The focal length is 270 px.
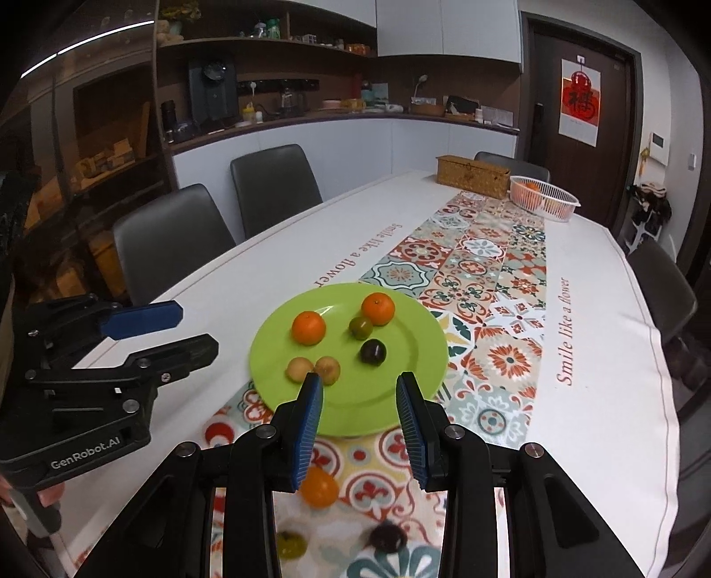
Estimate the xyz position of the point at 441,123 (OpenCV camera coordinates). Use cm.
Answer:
(55.8, -124.0, 150.0)

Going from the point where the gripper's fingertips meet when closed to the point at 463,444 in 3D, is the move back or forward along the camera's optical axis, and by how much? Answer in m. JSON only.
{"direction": "back", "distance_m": 0.061}

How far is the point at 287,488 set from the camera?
0.199ft

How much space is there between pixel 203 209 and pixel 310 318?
0.714 meters

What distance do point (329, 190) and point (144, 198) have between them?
0.979 metres

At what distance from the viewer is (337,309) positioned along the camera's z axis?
360mm

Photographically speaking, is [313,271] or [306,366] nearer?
[306,366]

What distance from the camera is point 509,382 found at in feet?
0.887

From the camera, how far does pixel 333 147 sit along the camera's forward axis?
1.296 metres

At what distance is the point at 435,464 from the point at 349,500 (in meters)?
0.171

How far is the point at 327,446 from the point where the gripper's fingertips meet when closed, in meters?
0.138

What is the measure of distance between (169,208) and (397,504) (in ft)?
3.041

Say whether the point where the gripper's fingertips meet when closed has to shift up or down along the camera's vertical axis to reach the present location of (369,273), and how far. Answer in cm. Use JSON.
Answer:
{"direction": "up", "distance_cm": 8.9}

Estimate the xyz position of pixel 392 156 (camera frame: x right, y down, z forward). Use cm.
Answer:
(23.9, -110.4, 179.8)

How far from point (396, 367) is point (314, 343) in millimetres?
97

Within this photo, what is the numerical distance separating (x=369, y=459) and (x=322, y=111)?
184.2cm

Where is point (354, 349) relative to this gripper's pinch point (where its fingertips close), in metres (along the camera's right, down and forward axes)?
(-0.007, 0.013, 0.183)

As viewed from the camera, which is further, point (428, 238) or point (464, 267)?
point (428, 238)

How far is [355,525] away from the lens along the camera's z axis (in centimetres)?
16.9

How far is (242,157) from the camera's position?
880 millimetres

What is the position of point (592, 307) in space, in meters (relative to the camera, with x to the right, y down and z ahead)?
(0.417, 0.002, 0.360)

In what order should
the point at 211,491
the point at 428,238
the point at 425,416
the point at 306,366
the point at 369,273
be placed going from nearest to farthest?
the point at 211,491 → the point at 425,416 → the point at 306,366 → the point at 369,273 → the point at 428,238

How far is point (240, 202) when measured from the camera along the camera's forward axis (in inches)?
35.72

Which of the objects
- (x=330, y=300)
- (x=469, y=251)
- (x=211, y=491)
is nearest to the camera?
(x=211, y=491)

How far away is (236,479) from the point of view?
2.05 inches

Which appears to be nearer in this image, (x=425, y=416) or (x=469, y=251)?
(x=425, y=416)

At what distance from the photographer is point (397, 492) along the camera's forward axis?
0.191 meters
